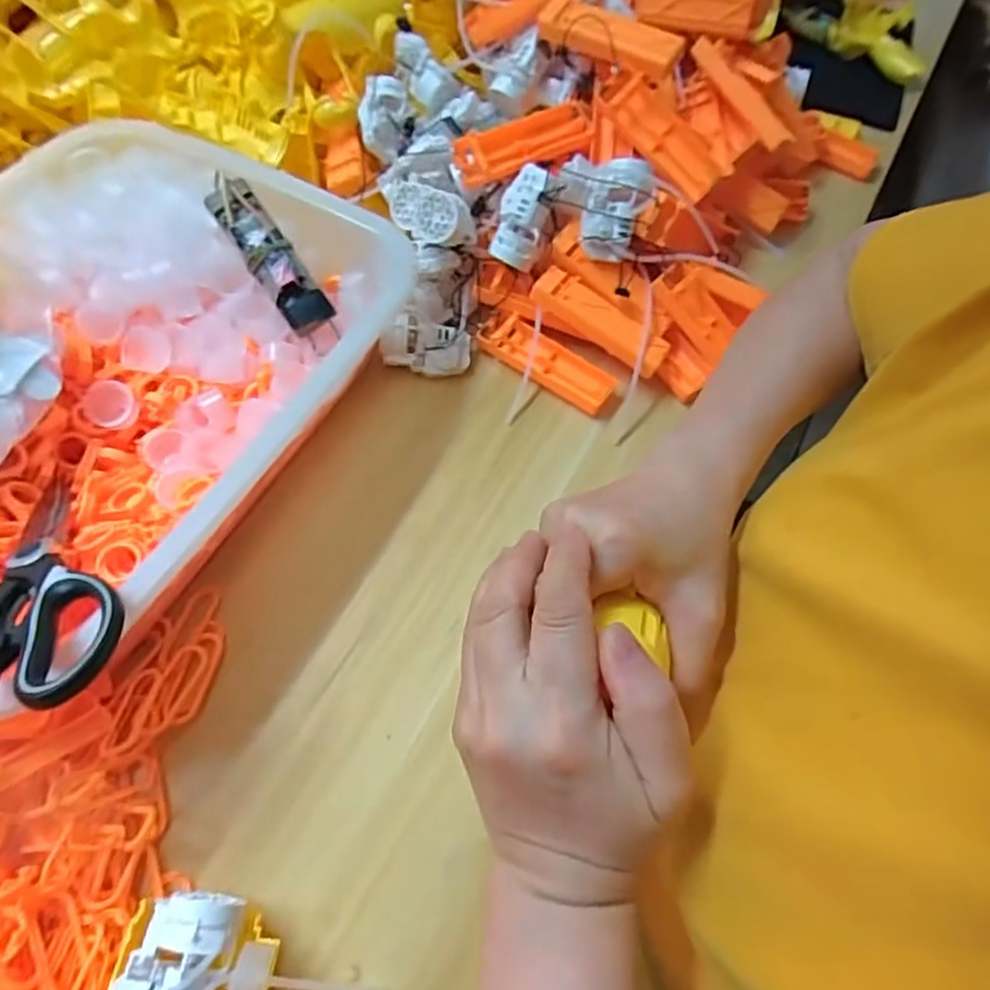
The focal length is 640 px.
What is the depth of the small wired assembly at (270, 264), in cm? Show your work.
Opposite edges: (216, 171), (335, 334)
Actual size ≈ 13.5 cm
Apparent size = √((335 - 216)² + (334 - 171)²) = 202 px
Distance = focal length · actual size / apparent size = 640 · 13.5 / 202 = 42.8 cm
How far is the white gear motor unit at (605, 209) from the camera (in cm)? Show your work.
Opposite edges: (612, 158), (612, 262)
Actual size ≈ 7.6 cm
Apparent size = 262 - 158 = 104 px
Distance = focal length · actual size / apparent size = 640 · 7.6 / 104 = 46.8 cm
